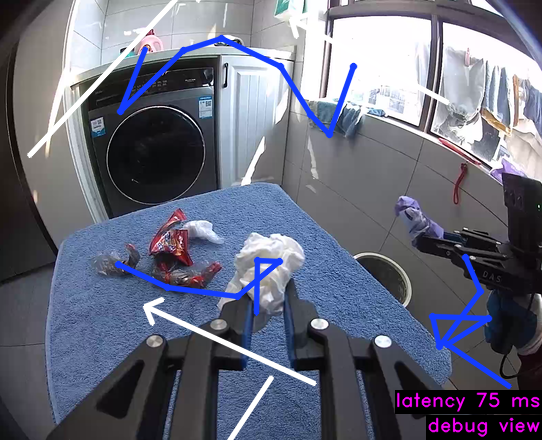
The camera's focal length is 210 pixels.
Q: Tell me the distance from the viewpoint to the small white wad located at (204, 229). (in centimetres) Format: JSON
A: {"answer_cm": 36.4}
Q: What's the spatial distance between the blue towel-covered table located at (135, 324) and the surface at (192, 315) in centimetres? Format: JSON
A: {"answer_cm": 9.2}
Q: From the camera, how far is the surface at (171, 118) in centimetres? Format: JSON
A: {"answer_cm": 77.5}
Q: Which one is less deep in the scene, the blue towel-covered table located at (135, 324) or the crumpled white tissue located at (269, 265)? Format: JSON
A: {"answer": "crumpled white tissue"}
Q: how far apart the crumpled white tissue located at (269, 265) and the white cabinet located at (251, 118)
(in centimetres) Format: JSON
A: {"answer_cm": 106.7}
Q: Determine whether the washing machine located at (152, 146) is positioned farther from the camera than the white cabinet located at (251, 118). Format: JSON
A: {"answer": false}
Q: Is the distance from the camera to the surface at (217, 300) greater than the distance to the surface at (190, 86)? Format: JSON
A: {"answer": false}
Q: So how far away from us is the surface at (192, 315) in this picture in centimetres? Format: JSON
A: {"answer_cm": 25.8}
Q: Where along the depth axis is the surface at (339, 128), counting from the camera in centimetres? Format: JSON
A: {"answer_cm": 79.8}
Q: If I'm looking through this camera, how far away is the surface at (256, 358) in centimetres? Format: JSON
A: {"answer_cm": 21.8}
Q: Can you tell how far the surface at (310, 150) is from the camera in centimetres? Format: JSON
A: {"answer_cm": 104.0}
